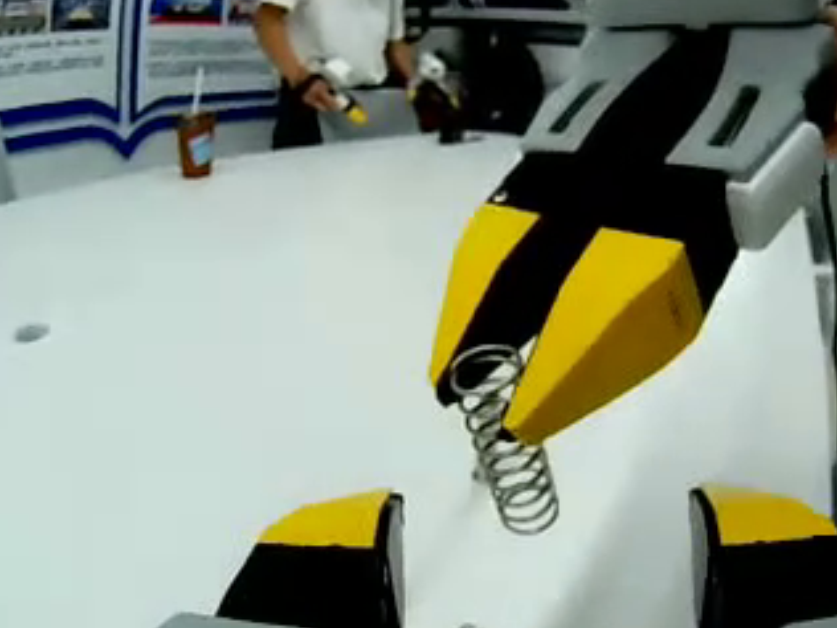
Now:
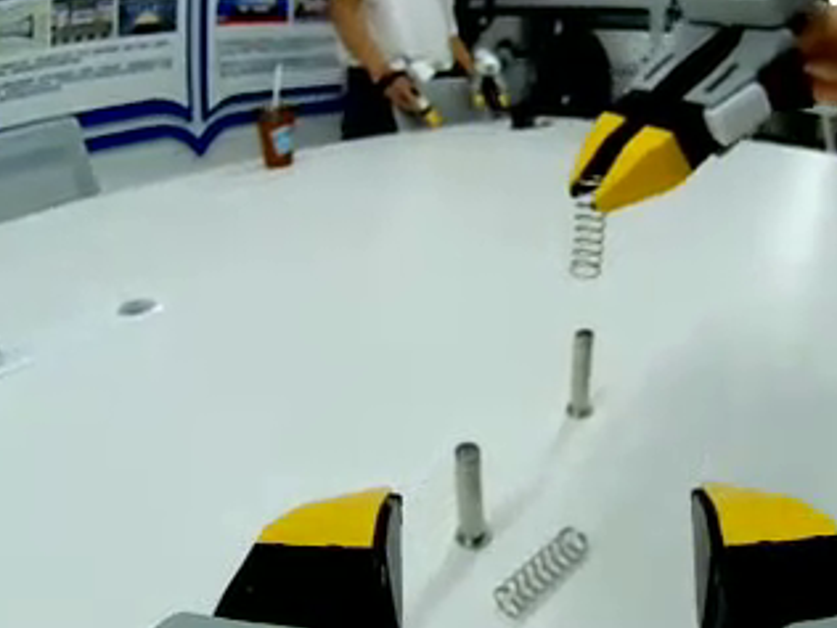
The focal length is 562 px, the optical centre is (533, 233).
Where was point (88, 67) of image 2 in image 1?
[19, 62]
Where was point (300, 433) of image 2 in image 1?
[190, 491]
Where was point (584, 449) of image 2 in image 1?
[494, 518]
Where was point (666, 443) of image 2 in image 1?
[585, 511]
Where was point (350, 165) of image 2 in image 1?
[270, 178]
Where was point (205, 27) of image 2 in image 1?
[137, 26]
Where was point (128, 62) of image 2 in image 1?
[59, 58]
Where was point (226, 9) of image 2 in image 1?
[160, 7]
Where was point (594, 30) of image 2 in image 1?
[529, 44]
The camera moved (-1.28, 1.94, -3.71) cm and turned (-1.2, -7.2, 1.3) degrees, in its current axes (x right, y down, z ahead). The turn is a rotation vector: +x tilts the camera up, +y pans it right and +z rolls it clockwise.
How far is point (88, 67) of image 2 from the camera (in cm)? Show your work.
In image 1: (19, 62)
Lens distortion: too large to triangulate
Estimated depth ≈ 154.4 cm
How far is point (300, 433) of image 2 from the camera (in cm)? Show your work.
In image 1: (190, 491)
Lens distortion: too large to triangulate
Estimated depth ≈ 30.7 cm
